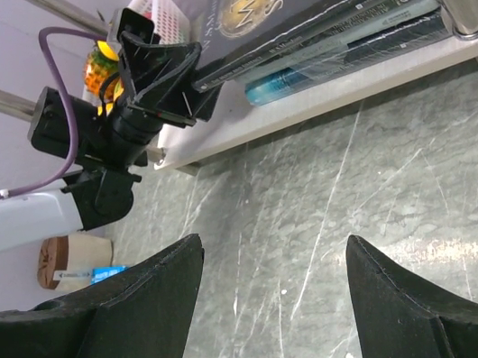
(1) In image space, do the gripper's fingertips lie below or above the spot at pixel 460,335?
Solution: Above.
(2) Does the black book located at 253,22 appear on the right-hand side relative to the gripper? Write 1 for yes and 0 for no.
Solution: 0
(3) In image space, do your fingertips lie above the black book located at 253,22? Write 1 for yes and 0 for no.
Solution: 0.
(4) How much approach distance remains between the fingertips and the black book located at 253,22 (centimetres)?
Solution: Roughly 23.3 cm.
